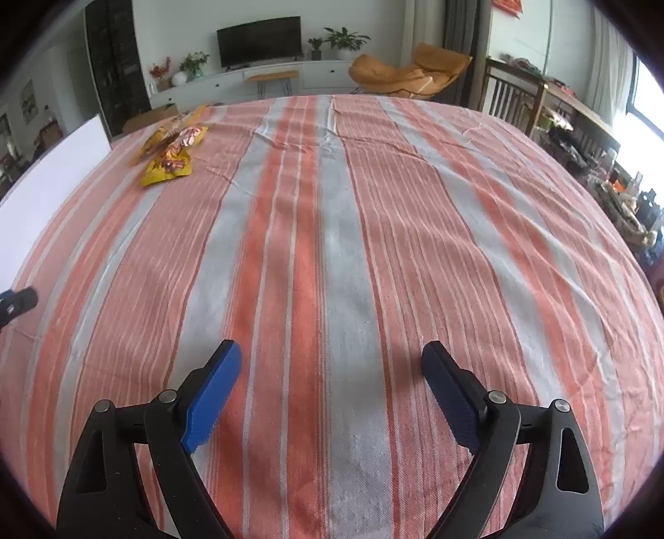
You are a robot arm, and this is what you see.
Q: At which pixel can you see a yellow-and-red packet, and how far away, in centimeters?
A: column 172, row 162, 22.5 centimeters
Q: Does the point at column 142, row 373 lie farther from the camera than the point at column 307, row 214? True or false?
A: False.
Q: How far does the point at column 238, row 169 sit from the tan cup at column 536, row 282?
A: There isn't a tan cup in this view.
